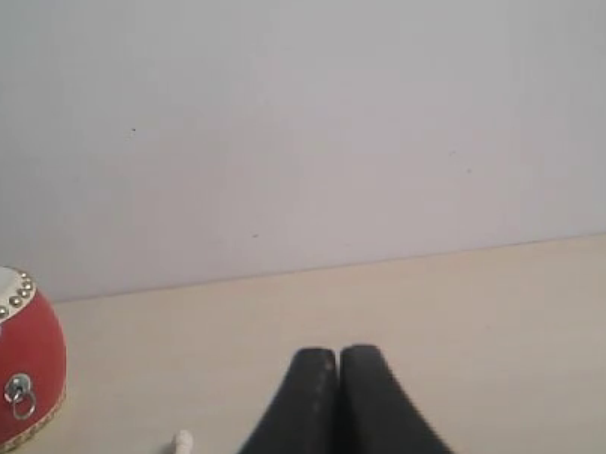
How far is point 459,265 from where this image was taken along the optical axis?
2.205 feet

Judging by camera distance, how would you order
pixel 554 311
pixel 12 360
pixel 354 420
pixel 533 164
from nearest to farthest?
pixel 354 420
pixel 12 360
pixel 554 311
pixel 533 164

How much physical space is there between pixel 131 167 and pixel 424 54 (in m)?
0.28

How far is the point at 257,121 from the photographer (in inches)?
25.88

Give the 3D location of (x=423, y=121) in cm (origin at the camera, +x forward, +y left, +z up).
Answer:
(65.2, -10.7, 9.4)

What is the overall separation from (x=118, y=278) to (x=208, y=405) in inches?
9.28

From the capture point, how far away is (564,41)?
24.39 inches

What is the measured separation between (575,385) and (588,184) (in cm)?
24.9

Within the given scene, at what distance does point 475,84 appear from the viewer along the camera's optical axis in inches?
25.09

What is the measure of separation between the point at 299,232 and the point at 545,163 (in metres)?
0.23

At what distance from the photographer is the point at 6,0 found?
2.040 ft

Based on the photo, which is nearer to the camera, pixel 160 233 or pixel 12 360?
pixel 12 360

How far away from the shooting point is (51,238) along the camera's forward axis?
714 millimetres

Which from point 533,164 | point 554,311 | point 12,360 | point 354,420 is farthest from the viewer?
point 533,164

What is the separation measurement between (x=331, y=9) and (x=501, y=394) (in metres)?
0.34

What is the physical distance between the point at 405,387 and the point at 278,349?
0.12m

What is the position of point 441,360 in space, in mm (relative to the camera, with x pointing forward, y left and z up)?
(538, -100, -96)

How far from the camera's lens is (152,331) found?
2.145 ft

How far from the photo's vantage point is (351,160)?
0.67m

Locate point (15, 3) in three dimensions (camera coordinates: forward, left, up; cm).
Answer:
(62.3, 23.9, 18.6)

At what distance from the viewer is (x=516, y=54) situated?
2.051ft

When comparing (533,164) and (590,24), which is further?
(533,164)

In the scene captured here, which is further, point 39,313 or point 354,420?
point 39,313
